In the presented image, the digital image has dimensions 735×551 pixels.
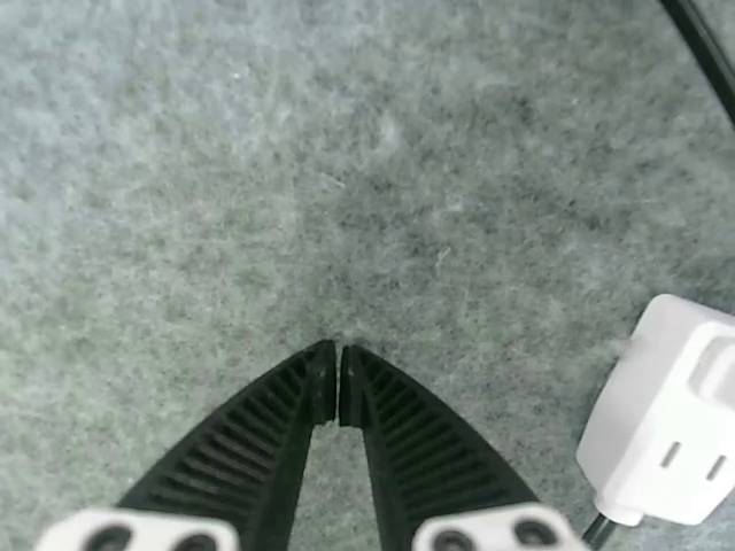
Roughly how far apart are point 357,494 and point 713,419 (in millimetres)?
87

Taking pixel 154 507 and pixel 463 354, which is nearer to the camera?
pixel 154 507

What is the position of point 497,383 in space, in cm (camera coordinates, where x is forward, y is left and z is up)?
(13.1, -3.0, -2.7)

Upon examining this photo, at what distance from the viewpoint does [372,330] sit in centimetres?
12.5

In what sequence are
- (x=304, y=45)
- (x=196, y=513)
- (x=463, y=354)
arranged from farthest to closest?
1. (x=463, y=354)
2. (x=304, y=45)
3. (x=196, y=513)

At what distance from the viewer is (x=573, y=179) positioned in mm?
117

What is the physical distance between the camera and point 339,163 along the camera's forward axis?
113 millimetres

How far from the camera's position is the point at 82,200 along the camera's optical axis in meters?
0.113

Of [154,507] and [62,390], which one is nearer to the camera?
[154,507]

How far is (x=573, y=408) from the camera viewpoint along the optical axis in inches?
5.28

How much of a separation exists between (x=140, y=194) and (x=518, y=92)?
0.085m

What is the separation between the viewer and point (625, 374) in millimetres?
125

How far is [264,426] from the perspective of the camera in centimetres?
9.6

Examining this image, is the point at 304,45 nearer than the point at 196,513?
No

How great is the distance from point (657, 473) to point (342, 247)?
0.088m

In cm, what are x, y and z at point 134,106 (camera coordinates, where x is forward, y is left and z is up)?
(10.8, 5.1, 3.5)

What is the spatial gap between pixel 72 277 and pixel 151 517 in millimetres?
68

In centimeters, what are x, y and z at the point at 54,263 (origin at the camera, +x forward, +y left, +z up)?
(11.7, 7.3, 0.3)

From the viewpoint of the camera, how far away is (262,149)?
112 millimetres

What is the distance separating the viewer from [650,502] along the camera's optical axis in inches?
4.70

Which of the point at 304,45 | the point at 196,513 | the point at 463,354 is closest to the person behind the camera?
the point at 196,513
